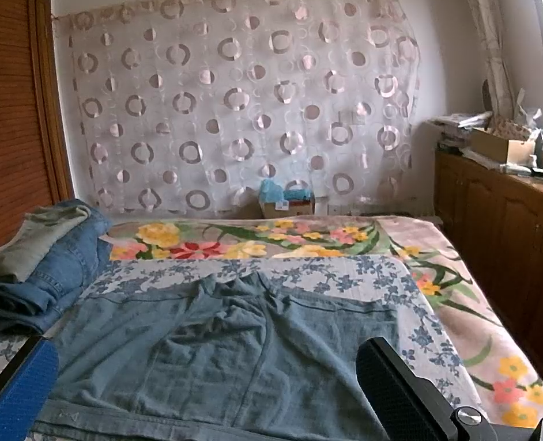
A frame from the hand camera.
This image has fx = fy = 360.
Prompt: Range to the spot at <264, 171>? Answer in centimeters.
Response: 177.6

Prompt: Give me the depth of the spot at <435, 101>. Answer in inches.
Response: 65.6

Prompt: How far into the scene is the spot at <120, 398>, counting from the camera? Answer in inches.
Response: 7.3

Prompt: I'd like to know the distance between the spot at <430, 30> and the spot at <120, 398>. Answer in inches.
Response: 77.9

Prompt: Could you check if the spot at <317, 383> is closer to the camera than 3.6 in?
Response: No

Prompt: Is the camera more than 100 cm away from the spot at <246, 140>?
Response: Yes

